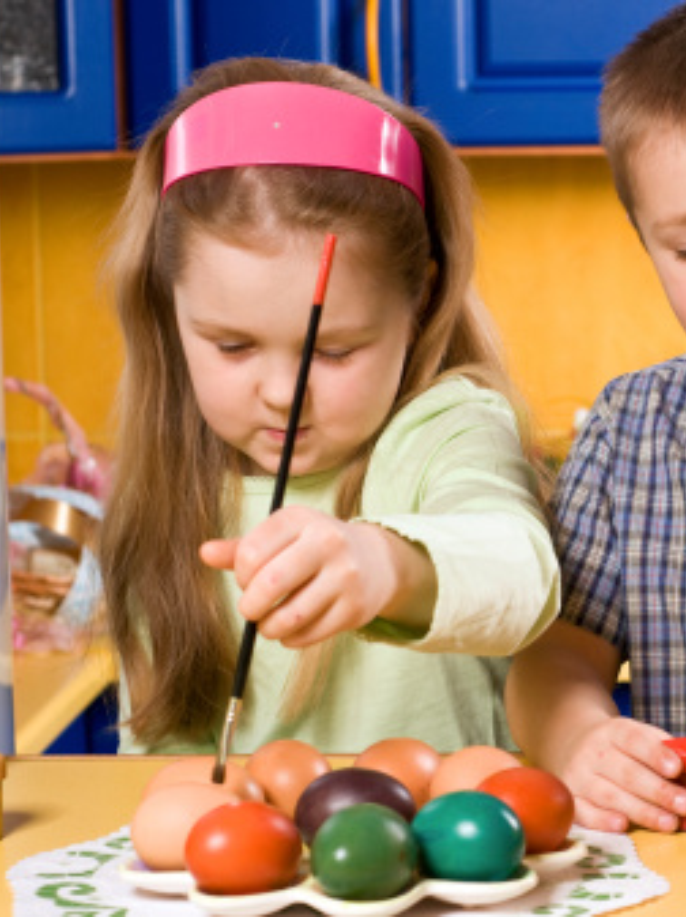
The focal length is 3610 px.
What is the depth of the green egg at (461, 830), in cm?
173.9
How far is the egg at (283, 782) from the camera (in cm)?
186.4
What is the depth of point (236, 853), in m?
1.72
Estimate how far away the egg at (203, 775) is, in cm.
185.2
